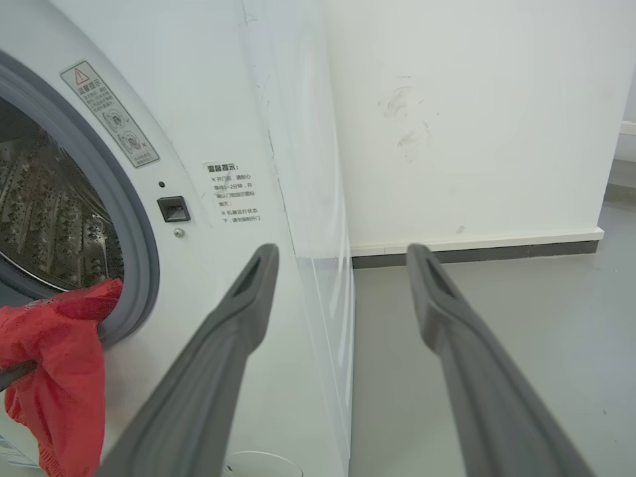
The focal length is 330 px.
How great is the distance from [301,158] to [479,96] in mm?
616

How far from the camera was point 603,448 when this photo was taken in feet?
1.548

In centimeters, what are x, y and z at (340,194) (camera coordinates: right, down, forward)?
(4.8, -9.6, 70.8)

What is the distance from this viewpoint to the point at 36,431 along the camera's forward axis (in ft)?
1.101

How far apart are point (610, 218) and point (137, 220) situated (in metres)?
1.314

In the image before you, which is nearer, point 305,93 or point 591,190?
point 305,93

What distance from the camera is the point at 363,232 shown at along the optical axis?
0.939m

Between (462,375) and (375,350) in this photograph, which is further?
(375,350)

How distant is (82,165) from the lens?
10.73 inches

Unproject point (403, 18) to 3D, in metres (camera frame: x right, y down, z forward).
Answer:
(0.183, -0.472, 0.680)

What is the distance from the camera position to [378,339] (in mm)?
754

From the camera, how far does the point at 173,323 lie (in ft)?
1.187

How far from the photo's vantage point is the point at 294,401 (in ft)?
1.234

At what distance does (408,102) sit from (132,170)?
66.3 cm

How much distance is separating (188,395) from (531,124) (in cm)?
91.3

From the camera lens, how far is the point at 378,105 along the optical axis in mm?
774

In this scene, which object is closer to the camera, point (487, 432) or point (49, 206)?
point (487, 432)
